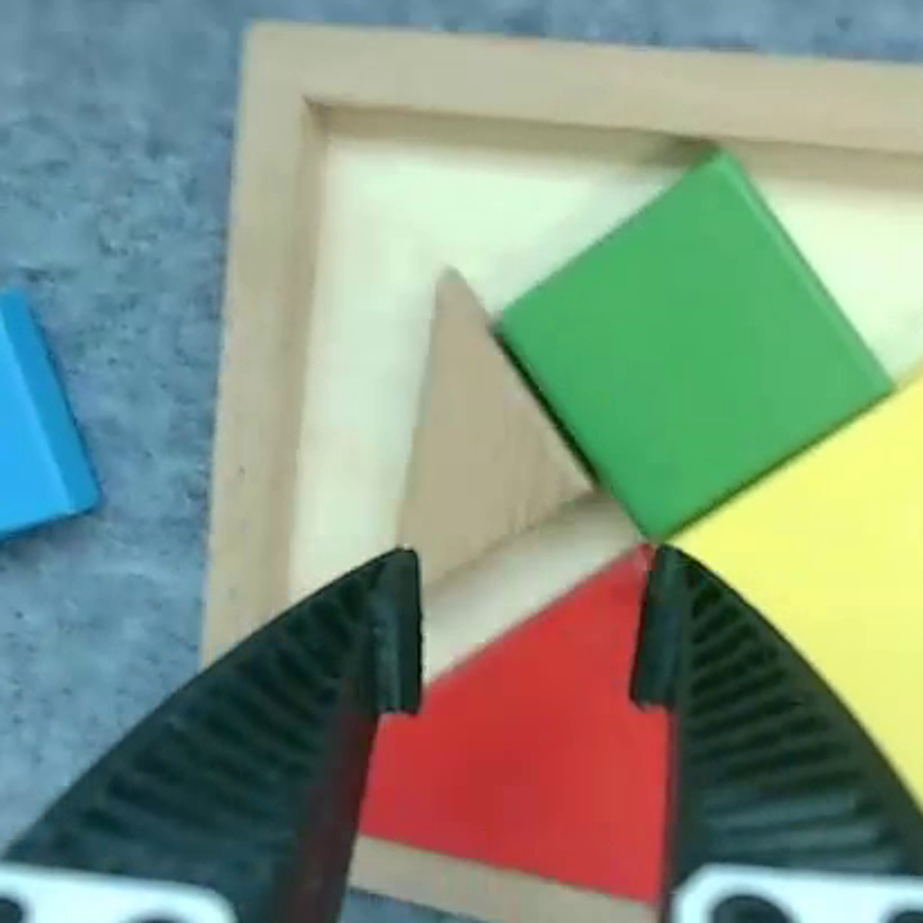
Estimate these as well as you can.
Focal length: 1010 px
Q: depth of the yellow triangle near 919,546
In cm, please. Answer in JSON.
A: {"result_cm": 11.9}
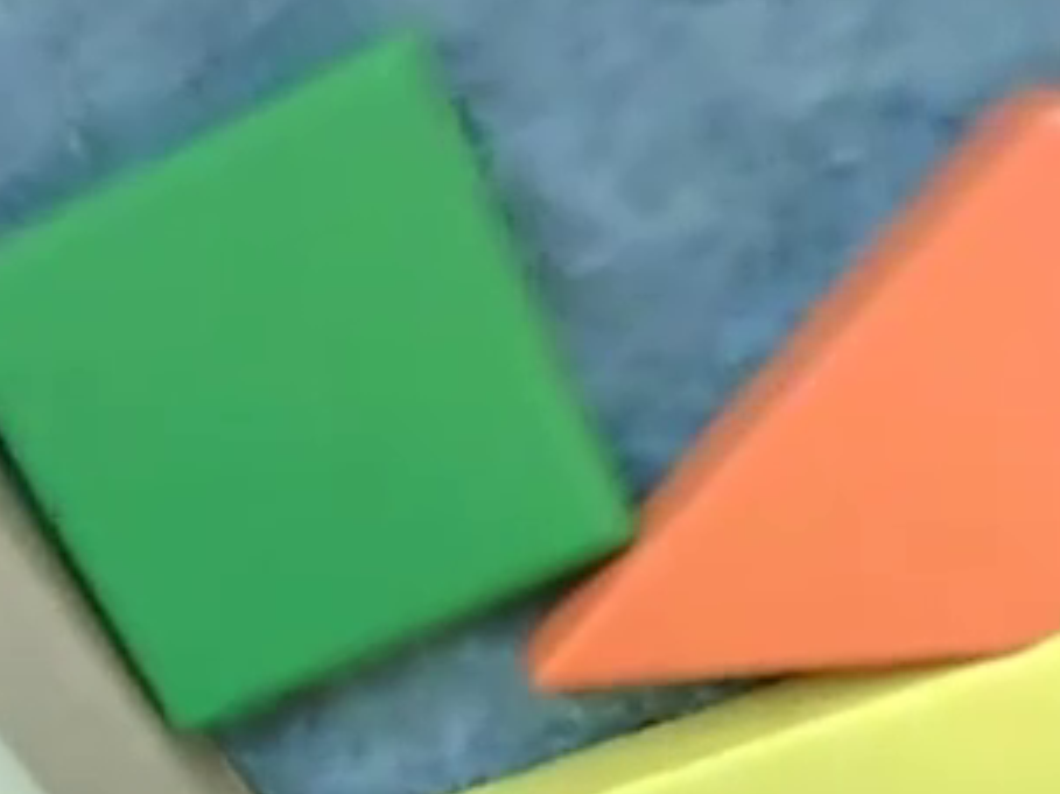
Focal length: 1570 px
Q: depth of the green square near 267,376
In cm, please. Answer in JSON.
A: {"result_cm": 9.8}
